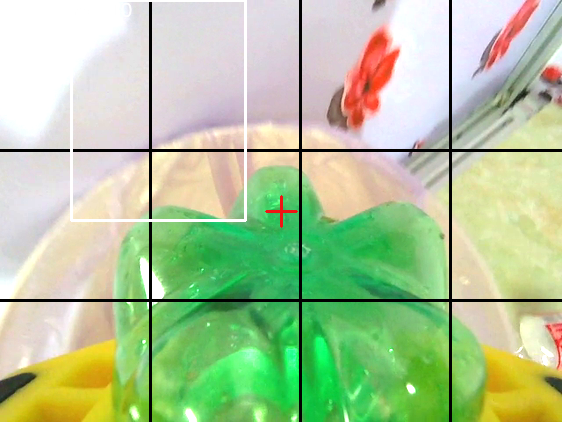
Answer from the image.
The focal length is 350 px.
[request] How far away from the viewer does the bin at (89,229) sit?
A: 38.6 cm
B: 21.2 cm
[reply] B
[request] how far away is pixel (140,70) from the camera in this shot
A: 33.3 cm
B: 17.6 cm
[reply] B
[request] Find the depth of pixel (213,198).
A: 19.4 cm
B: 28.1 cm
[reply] B
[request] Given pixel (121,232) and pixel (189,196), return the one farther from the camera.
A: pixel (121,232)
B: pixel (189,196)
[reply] B
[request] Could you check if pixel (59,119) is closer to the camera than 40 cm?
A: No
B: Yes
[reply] B
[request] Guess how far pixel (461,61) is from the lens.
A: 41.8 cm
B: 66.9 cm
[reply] A
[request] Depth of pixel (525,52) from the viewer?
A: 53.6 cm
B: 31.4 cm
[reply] A
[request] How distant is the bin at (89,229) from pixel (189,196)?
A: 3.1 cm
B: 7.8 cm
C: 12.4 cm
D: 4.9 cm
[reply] B
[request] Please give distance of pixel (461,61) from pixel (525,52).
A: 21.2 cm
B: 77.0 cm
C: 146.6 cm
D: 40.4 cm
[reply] A
